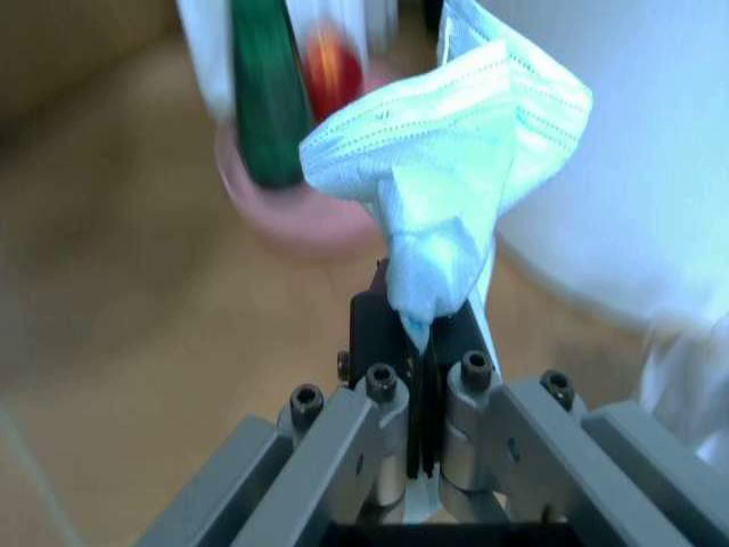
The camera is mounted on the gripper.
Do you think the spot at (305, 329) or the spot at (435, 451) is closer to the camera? spot at (435, 451)
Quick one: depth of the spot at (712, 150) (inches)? 7.4
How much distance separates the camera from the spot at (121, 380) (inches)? 11.9
